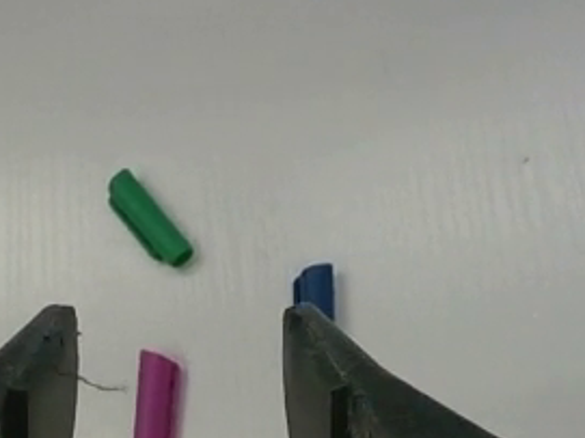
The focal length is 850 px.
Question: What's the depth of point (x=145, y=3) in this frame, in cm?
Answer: 34.7

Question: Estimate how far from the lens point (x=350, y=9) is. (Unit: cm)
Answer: 33.3

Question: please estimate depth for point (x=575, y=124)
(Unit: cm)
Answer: 30.7

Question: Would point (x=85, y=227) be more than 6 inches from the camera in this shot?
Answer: yes

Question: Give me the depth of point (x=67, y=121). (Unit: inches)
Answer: 13.2

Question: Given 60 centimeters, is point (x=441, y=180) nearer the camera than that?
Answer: yes

